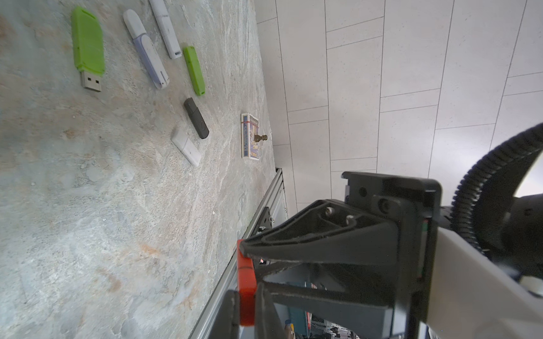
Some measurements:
By how much does the camera's distance to the small box at x=249, y=136 exceed its distance to the desk at x=85, y=207? Answer: 28.1 centimetres
i need the depth for point x=261, y=316 Answer: 7.2 centimetres
Depth to point x=102, y=254, please. Answer: 15.6 centimetres
Point x=223, y=195 vs point x=457, y=126: is the first one farther from the camera? Answer: No
how far is point x=223, y=195 from the desk at x=85, y=207 in real life Answer: 21.4 centimetres
Does point x=412, y=331 lie farther from the camera than point x=498, y=20? Answer: No
For this image, determine the depth of point x=53, y=133. Answer: 13.0 centimetres
